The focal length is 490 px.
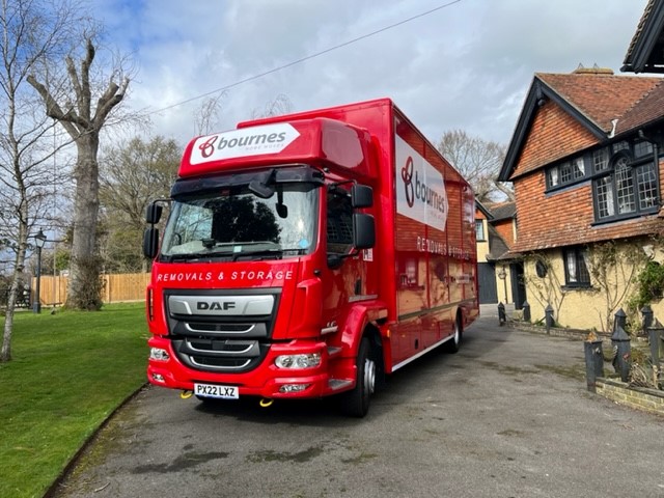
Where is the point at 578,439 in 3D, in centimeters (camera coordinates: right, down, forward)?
(249, 192, 496)

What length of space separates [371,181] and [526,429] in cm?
333

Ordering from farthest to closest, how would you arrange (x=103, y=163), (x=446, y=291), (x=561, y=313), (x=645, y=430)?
(x=103, y=163), (x=561, y=313), (x=446, y=291), (x=645, y=430)

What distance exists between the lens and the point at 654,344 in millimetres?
7016

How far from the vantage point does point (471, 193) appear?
1229cm

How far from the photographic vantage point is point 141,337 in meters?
11.9

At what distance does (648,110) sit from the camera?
1173 centimetres

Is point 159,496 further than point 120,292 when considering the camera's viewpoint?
No

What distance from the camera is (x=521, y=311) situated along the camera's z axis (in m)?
20.0

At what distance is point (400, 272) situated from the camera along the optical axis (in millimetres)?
6457

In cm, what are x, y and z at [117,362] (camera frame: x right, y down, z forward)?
(-391, 207, 898)

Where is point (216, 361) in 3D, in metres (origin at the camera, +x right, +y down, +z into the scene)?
(-1.16, 1.13, 4.95)

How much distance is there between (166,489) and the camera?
3842 millimetres

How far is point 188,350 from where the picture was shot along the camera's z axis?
199 inches

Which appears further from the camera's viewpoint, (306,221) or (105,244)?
(105,244)

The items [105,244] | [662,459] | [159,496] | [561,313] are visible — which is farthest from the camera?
[105,244]

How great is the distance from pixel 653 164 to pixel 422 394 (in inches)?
355

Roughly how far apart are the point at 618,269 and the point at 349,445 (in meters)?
11.1

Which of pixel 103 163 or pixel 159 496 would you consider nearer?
pixel 159 496

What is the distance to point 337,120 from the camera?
20.4 feet

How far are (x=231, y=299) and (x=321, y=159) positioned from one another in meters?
1.71

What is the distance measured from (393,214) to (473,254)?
6436mm

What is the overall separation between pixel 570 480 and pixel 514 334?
11.1 m
